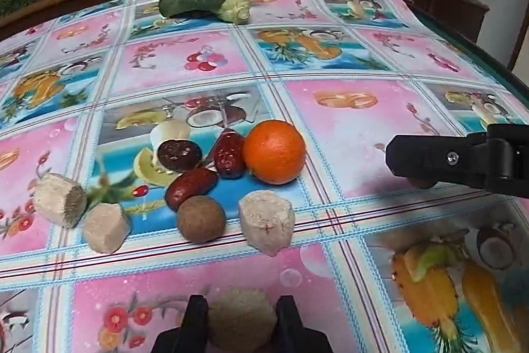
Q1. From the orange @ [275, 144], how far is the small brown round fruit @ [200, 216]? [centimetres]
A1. Approx. 5 cm.

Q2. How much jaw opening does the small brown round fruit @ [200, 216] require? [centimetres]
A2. Approx. 2 cm.

